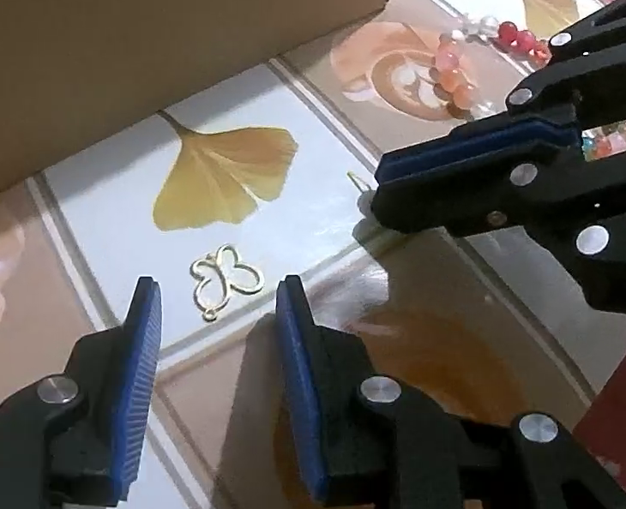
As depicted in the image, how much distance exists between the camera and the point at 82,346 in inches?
3.72

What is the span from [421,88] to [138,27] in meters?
0.11

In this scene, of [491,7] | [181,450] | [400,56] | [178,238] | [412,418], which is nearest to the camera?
[412,418]

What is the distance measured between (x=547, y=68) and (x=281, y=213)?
0.290ft

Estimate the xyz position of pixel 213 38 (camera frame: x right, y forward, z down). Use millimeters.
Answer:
(-30, 153, -68)

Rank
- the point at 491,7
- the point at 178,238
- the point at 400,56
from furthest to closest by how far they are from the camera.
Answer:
the point at 491,7 → the point at 400,56 → the point at 178,238

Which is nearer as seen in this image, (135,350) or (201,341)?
(135,350)

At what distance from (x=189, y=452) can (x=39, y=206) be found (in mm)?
82

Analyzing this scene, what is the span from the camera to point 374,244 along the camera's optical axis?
15.2cm

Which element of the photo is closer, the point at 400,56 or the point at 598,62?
the point at 598,62

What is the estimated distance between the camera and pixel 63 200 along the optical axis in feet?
0.46

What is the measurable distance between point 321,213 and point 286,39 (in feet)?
0.24

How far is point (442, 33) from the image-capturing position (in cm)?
21.4

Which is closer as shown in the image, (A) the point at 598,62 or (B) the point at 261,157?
(A) the point at 598,62

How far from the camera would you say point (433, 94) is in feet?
0.63

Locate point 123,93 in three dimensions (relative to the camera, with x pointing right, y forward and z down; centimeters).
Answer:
(-5.6, 14.4, -4.7)

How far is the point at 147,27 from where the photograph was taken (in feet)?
0.42

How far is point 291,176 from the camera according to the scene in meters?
0.16

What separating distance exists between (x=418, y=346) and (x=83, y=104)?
0.11 meters

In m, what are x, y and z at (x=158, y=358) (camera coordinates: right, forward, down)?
(-0.036, 0.121, 0.026)

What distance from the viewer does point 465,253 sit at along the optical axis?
15.6 cm

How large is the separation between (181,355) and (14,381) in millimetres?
43

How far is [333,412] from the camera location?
3.32 inches
